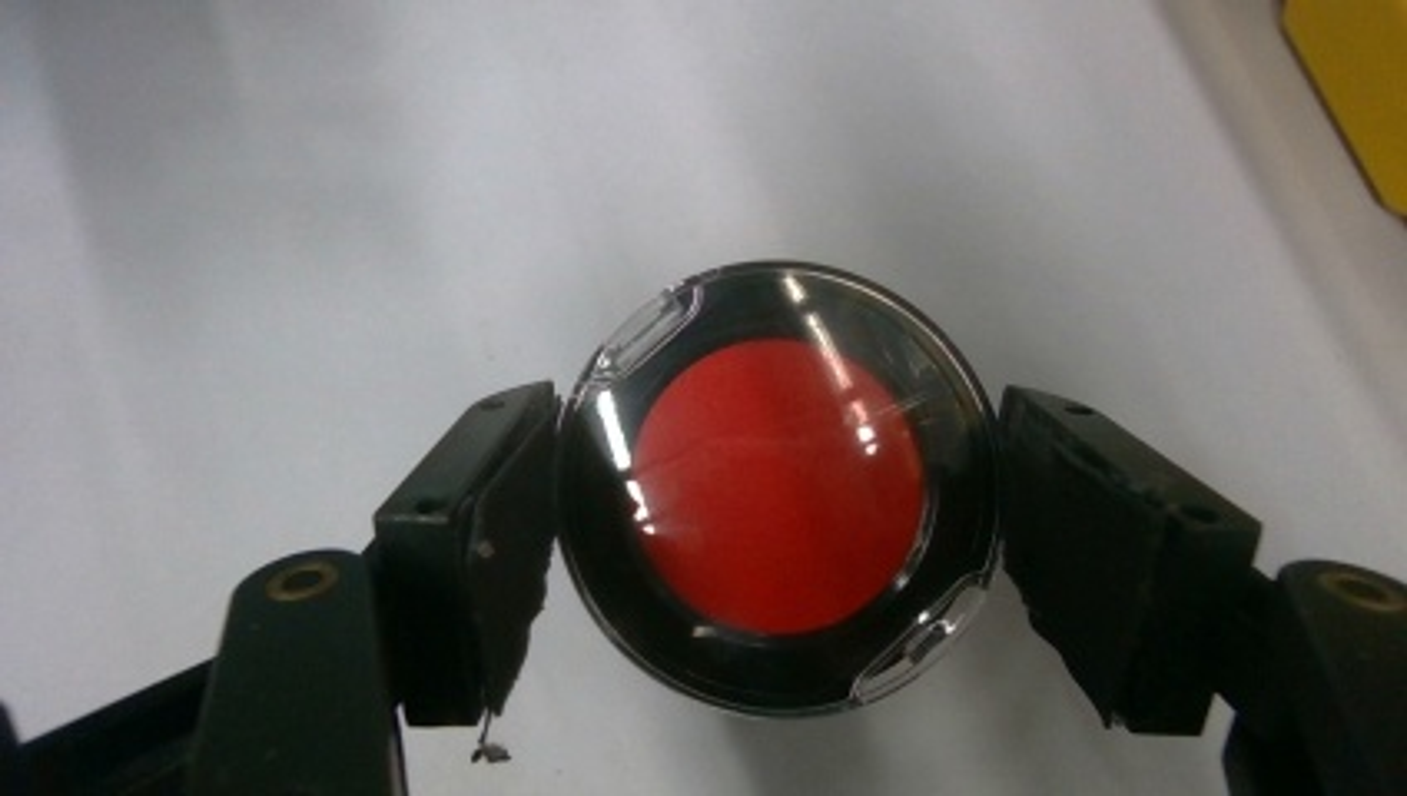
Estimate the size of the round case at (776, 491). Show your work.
True span ≈ 5.2 cm
Edges: (776, 263), (776, 714)
Span in pixels = 714 − 263 = 451 px
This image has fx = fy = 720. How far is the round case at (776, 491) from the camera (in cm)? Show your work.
Distance from the camera = focal length × true span ÷ span in pixels = 720 × 5.2 ÷ 451 = 8.3 cm
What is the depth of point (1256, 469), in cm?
14.6
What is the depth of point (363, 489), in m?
0.149
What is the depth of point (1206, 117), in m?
0.161
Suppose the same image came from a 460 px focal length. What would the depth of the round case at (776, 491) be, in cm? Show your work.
Distance from the camera = focal length × true span ÷ span in pixels = 460 × 5.2 ÷ 451 = 5.3 cm
